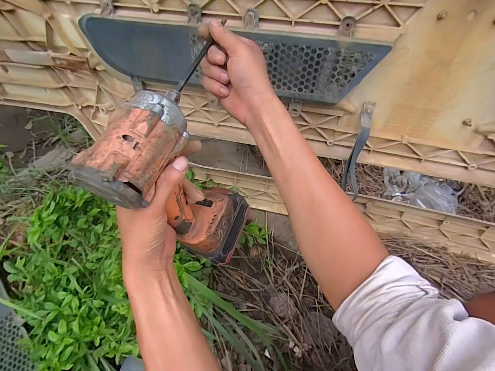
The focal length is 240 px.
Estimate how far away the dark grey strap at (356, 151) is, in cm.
46.8
